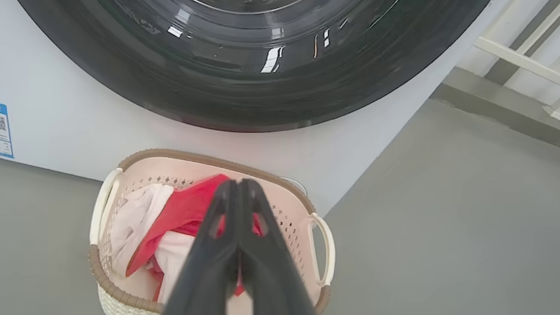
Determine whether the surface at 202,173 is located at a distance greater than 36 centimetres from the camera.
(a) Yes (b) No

(a) Yes

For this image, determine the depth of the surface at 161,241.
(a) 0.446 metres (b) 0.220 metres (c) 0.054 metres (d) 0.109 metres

(a) 0.446 metres

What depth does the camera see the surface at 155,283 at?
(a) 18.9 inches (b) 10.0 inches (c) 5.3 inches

(a) 18.9 inches

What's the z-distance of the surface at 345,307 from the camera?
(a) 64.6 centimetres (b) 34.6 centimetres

(a) 64.6 centimetres

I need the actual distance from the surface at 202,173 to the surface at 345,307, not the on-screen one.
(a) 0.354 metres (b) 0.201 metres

(a) 0.354 metres

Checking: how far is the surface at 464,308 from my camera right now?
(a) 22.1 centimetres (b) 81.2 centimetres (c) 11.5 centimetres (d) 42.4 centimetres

(b) 81.2 centimetres

